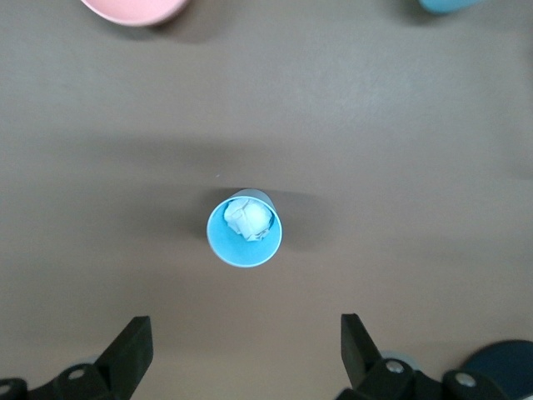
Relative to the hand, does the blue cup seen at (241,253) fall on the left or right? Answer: Pretty sure it's left.
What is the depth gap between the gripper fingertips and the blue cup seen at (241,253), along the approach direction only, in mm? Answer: It's 196 millimetres.
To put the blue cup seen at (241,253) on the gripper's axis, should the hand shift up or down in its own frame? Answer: Go down.
